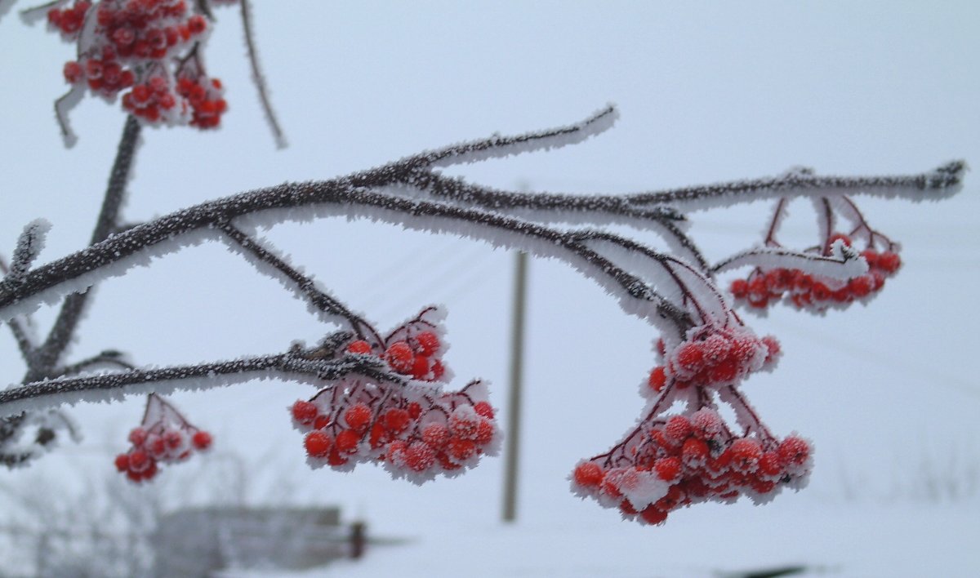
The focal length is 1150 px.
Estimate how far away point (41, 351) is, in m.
0.534
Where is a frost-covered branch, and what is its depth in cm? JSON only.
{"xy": [99, 235], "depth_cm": 53.4}
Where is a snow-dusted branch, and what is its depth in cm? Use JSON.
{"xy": [809, 186], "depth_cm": 42.9}
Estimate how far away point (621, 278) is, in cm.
36.4
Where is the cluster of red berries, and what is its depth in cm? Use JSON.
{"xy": [689, 466], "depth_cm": 35.6}
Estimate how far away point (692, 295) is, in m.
0.369
